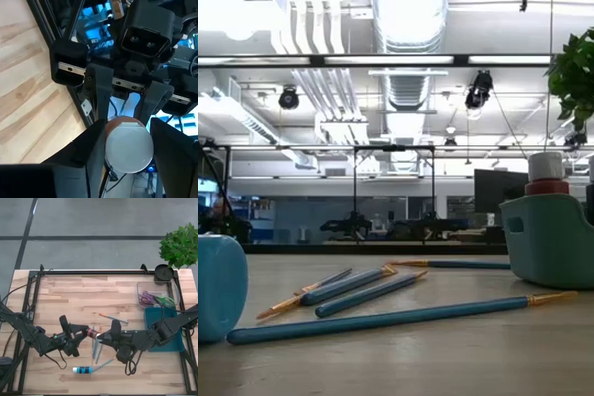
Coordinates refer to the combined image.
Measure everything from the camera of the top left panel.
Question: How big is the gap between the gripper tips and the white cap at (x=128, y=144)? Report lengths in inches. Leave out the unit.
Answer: 0.7

